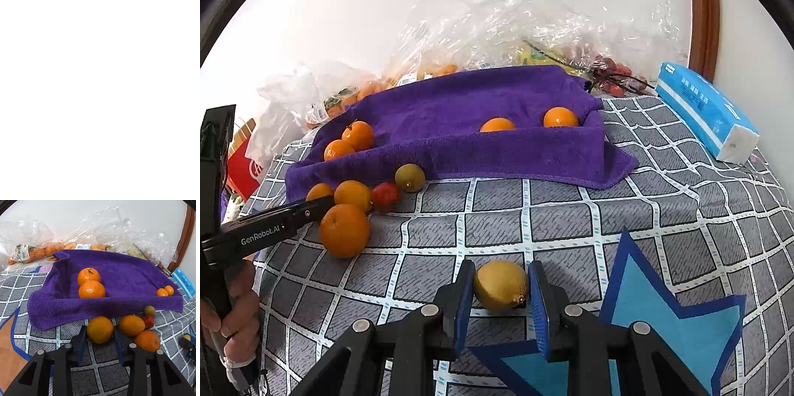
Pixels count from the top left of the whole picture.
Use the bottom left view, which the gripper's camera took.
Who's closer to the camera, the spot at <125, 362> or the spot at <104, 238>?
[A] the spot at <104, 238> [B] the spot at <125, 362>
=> [B] the spot at <125, 362>
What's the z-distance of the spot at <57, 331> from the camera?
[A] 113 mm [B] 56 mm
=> [A] 113 mm
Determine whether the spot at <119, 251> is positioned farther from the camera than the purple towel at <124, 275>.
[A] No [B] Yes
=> [B] Yes
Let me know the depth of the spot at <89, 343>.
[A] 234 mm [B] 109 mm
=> [B] 109 mm
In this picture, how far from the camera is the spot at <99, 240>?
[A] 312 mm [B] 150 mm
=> [A] 312 mm
